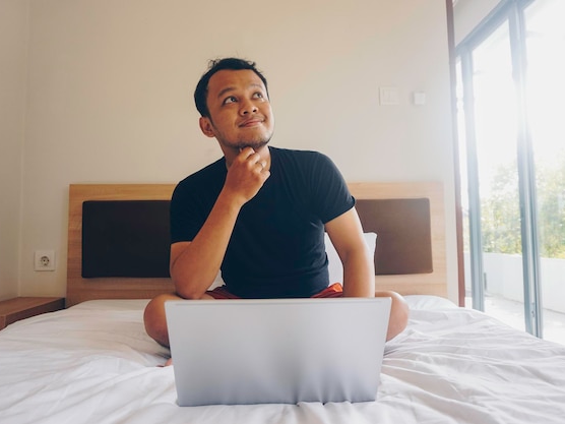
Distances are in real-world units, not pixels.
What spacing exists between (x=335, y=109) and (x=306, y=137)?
233mm

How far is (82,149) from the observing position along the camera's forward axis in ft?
7.00

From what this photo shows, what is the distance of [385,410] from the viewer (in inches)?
25.4

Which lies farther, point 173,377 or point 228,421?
point 173,377

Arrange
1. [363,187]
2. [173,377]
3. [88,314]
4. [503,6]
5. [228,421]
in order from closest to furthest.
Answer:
[228,421], [173,377], [88,314], [363,187], [503,6]

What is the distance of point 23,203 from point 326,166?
1.75 meters

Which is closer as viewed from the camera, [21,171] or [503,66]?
[21,171]

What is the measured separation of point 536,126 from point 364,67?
1.35 meters

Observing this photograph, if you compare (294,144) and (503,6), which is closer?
(294,144)

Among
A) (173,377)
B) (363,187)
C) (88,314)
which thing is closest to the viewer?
(173,377)

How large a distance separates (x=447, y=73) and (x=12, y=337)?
7.67 feet

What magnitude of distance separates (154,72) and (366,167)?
1287mm

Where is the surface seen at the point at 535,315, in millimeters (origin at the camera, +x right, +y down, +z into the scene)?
(1722, 707, 2630)

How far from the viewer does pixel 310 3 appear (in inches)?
86.8

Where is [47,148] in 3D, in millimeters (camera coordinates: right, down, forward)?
(-1284, -344, 2133)

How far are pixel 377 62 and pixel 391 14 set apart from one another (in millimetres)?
295

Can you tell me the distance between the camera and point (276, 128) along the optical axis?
2.15 m

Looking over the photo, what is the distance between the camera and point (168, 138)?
215cm

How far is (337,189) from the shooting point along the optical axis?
1274mm

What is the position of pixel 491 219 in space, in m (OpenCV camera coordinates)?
(1.78, 0.06, 3.29)

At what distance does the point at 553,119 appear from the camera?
8.07 feet

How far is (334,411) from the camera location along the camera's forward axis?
0.64 metres

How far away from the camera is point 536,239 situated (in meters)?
2.63
